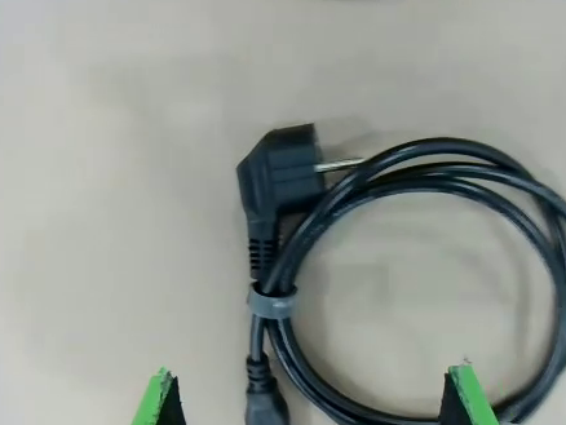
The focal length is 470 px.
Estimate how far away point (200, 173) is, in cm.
22.1
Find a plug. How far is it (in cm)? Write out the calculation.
Location: (266, 411)
Opposite edges: (246, 410), (286, 404)
Apparent size = sqrt((286 - 246)^2 + (410 - 404)^2) = 40 px
Physical size: about 2.0 cm
Depth = focal length * physical size / apparent size = 470 * 2.0 / 40 = 23.5 cm
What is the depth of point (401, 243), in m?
0.22
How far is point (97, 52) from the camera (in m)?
0.21
